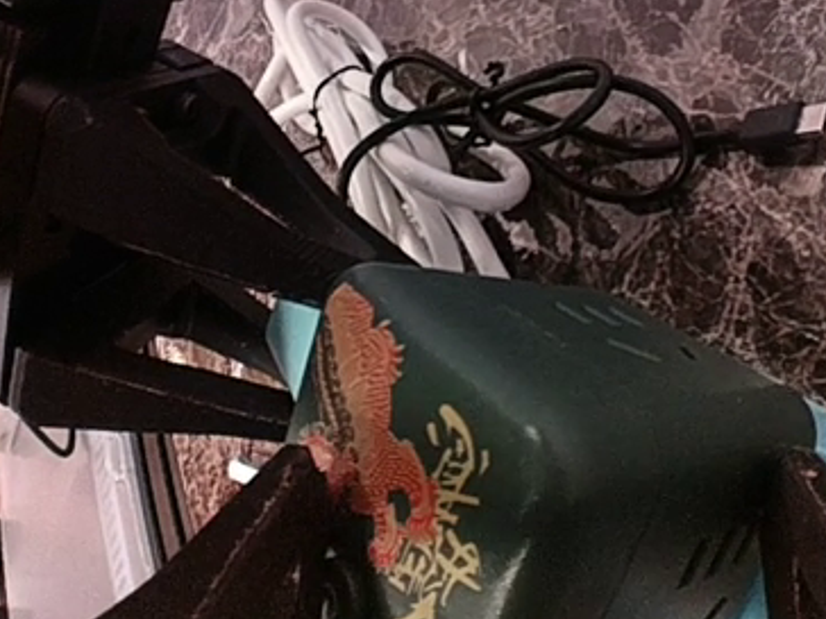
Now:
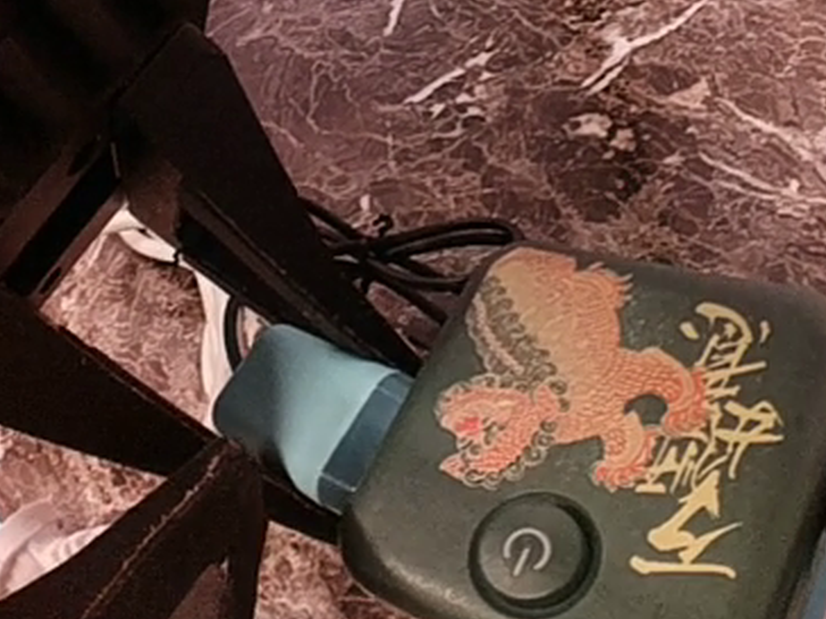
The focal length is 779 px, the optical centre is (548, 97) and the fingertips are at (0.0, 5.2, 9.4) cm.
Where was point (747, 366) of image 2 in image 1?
[466, 497]
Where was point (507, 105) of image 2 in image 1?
out of view
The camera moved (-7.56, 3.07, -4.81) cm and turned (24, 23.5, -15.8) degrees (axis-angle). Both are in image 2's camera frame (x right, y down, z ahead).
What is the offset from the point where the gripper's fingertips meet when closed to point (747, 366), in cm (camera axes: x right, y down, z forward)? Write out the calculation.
Same point in image 1: (466, 497)
Lens distortion: noticeable, but triangulation still works here
Without the rotation = (466, 497) rotated by (-24, -23.5, 15.8) degrees = (-297, 1121)
Shift in x = -297 − 747 = -1044 px
Pixels from centre = -297 − 548 = -845 px
Depth = (focal length × move right − pixels from centre × move ahead) / shift = (779 × (-7.56) − (-845) × (-4.81)) / (-1044) = (-5889.24 − 4064.45) / (-1044) = -9953.69 / (-1044) = 9.5 cm
Right of the camera ≈ 2.6 cm
Down from the camera ≈ 3.5 cm
Offset = (right, down, depth) − fingertips = (2.6, 3.5, 9.5) − (0.0, 5.2, 9.4) = (2.6, -1.7, 0.1) cm
Between the fingers? maybe
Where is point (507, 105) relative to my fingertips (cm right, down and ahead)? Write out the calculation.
Same point in image 1: out of view, so can't triangulate
Depth by eye ≈ 28.4 cm
Right of the camera = (x − centre x) × depth / focal length = (507 − 548) × 28.4 / 779 = -1.5 cm
Down from the camera = (y − centre y) × depth / focal length = (105 − 97) × 28.4 / 779 = 0.3 cm
Offset = (right, down, depth) − fingertips = (-1.5, 0.3, 28.4) − (0.0, 5.2, 9.4) = (-1.5, -4.9, 19.0) cm
Between the fingers? no
